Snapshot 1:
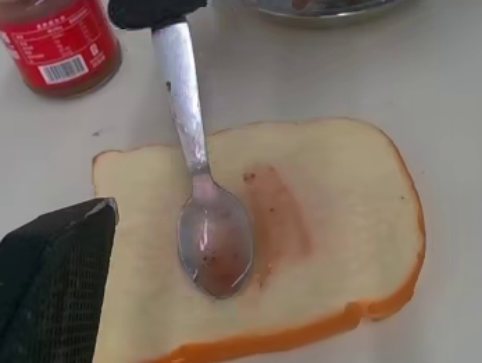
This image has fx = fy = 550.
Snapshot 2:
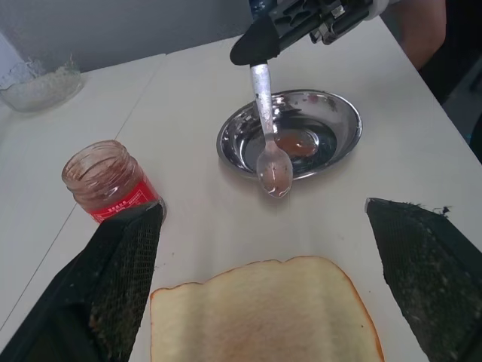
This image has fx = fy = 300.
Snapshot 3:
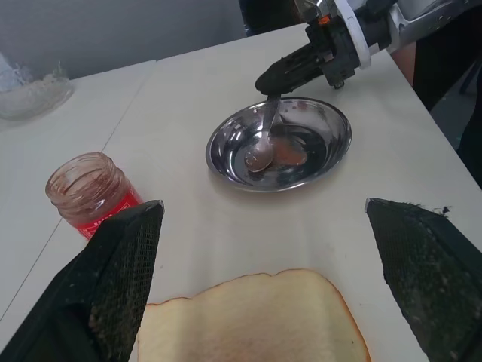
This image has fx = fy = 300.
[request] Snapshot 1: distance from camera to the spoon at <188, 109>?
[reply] ~0.211 metres
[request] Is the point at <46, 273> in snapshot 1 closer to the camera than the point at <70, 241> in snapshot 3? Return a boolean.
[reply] True
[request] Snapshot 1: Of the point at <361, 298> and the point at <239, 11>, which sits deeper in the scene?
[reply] The point at <239, 11>
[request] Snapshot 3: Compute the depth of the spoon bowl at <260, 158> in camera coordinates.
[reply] ~0.304 metres
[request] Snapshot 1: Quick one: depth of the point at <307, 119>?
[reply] ~0.265 metres
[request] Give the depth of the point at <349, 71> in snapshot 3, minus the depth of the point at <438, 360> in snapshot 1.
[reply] 0.107 metres
